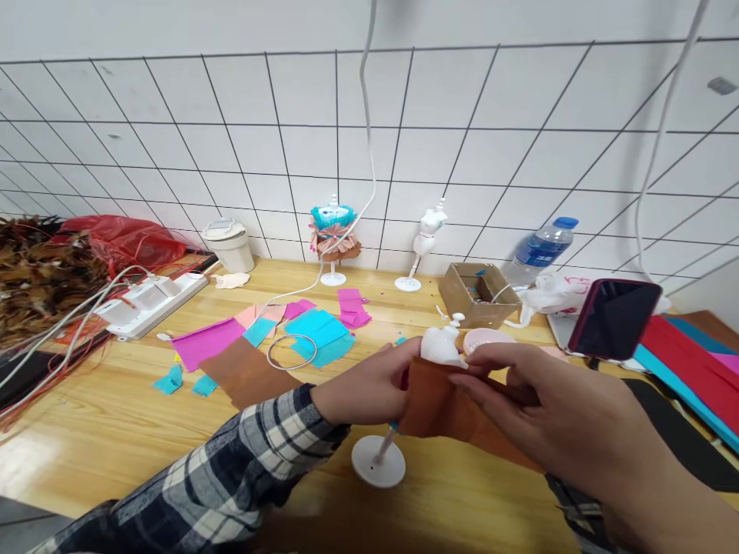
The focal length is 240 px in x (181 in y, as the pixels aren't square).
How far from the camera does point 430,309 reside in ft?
1.751

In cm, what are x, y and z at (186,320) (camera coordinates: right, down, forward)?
(-36.5, 11.4, 44.1)

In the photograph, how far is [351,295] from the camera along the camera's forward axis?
21.64 inches

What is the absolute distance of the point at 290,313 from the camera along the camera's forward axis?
479 mm

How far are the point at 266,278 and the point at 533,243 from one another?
0.577m

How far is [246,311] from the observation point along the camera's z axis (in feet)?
1.535

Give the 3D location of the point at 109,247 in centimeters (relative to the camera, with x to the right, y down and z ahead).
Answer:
(-57.7, -8.6, 47.9)

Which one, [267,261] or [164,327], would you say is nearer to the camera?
[164,327]

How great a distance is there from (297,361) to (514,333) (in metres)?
0.421

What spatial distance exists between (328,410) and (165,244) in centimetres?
68.2

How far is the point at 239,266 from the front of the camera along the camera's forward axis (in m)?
0.559

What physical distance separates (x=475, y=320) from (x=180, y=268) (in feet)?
2.270

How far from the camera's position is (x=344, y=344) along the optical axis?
0.432 metres

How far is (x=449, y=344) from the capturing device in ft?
0.661

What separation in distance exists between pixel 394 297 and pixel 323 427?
39.4 cm

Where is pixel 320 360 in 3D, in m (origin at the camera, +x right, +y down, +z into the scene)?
(-0.084, 0.188, 0.400)

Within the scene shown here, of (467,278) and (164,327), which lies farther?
(467,278)

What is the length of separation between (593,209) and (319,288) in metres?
0.549

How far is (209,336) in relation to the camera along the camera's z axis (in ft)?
1.352

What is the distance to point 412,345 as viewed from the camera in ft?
0.768
